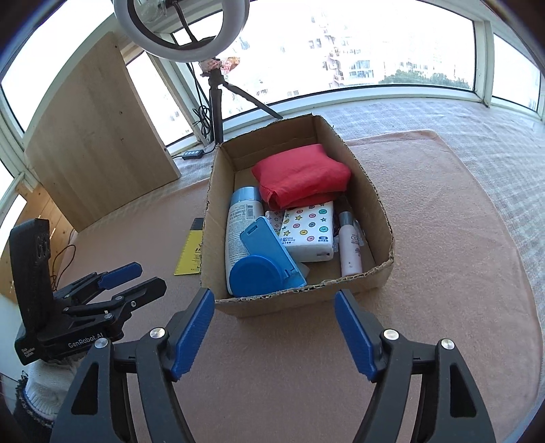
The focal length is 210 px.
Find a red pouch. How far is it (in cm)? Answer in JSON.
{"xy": [301, 176], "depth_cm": 21.6}
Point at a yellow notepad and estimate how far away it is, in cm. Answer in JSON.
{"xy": [190, 259], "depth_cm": 28.2}
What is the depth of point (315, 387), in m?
0.154
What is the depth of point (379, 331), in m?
0.072
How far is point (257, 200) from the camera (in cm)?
26.2
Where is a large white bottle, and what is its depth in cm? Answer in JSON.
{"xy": [247, 207], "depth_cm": 25.3}
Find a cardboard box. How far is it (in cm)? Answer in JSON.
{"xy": [235, 159], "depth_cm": 33.7}
